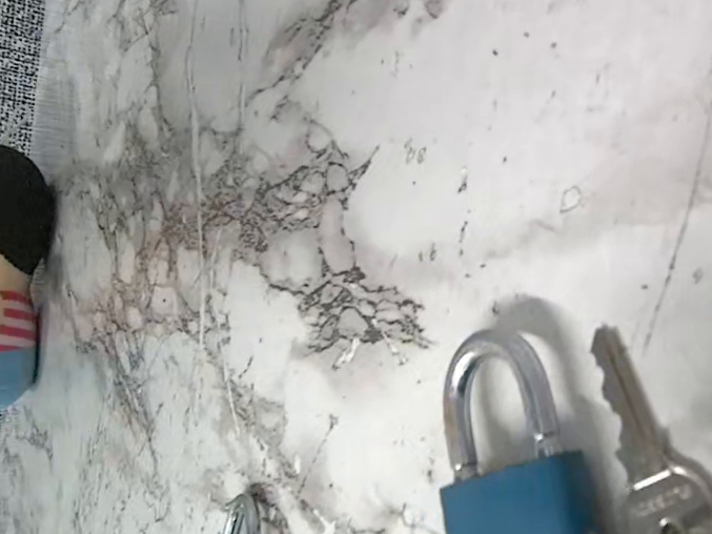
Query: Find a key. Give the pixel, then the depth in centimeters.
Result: column 655, row 481, 12 cm
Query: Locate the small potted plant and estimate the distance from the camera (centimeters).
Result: not in view
